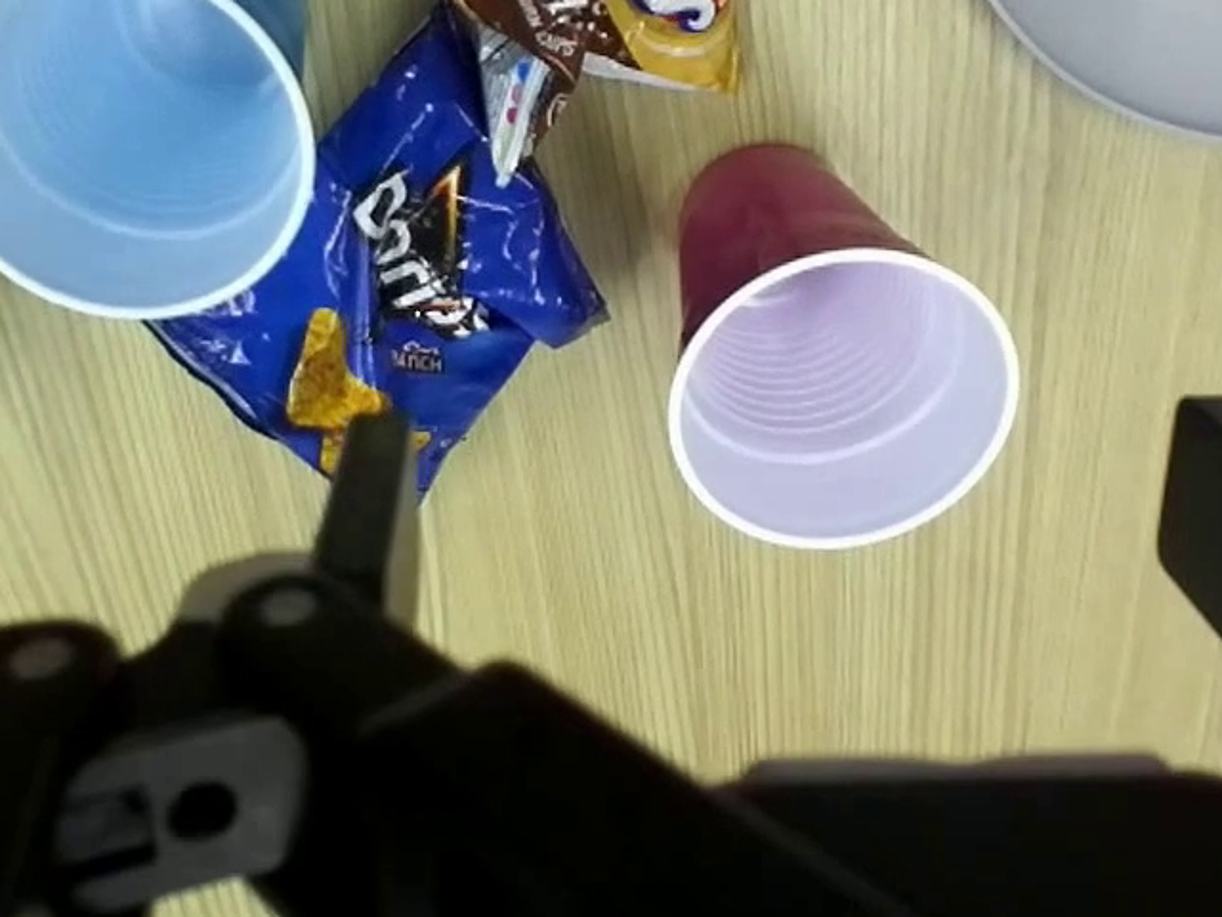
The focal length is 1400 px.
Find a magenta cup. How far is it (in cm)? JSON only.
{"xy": [844, 390], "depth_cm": 43.6}
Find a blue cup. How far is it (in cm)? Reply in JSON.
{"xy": [113, 123], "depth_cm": 38.7}
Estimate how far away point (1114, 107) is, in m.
0.44
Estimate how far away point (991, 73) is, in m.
0.45
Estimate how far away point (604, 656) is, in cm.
56.3
